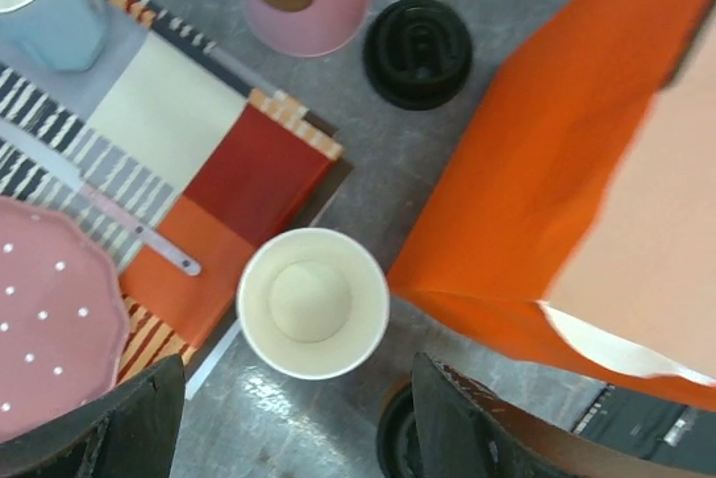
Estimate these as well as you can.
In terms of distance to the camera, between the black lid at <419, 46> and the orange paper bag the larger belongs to the black lid.
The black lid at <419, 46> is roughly 3.4 in across.
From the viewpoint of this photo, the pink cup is 15.1 in away.
